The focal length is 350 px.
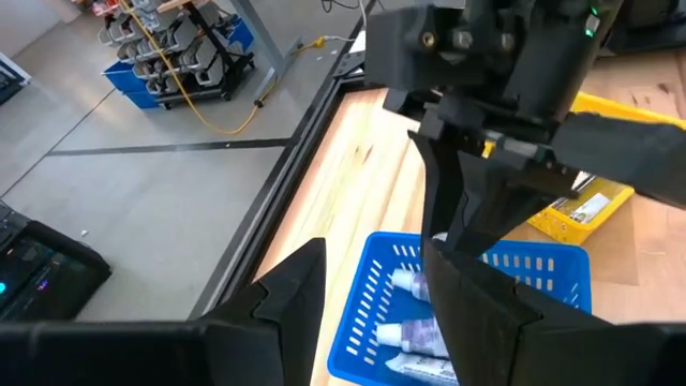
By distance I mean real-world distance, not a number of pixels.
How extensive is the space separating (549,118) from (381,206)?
235 mm

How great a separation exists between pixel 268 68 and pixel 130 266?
183.4 cm

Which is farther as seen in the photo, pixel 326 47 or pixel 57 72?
pixel 57 72

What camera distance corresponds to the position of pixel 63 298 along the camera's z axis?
1.808 meters

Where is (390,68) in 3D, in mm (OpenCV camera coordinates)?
(19, -54, 146)

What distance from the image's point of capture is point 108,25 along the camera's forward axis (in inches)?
106.99

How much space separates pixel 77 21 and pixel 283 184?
6638 mm

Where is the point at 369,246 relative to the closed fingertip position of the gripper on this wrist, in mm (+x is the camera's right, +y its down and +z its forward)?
(9, 21, 172)

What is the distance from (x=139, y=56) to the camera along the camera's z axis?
2.755m

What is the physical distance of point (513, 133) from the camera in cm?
15.8

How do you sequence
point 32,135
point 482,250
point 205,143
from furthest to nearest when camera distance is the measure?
point 32,135 → point 205,143 → point 482,250

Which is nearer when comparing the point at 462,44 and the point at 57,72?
the point at 462,44

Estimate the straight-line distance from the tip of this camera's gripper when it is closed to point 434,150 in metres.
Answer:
0.105

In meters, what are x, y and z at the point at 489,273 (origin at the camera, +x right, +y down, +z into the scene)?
(0.032, 0.017, 0.078)

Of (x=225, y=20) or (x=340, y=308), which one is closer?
(x=340, y=308)

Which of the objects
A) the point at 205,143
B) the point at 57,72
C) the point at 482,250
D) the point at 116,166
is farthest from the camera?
the point at 57,72

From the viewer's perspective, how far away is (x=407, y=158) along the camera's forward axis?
406mm

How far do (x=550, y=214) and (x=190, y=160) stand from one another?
2533mm

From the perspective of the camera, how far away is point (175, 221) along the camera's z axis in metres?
2.045

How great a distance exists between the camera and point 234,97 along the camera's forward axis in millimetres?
2799

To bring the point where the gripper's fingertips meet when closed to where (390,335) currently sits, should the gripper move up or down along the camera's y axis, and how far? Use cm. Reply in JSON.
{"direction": "down", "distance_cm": 8.8}

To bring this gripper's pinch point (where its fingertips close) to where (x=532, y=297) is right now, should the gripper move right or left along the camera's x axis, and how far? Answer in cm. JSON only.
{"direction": "right", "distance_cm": 2.6}

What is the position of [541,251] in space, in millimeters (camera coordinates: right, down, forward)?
(130, 36, 228)

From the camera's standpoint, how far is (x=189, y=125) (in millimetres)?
2802

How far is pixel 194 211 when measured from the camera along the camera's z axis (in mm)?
2030

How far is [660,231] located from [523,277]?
0.108 metres

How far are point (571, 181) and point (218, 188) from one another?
211.9 cm
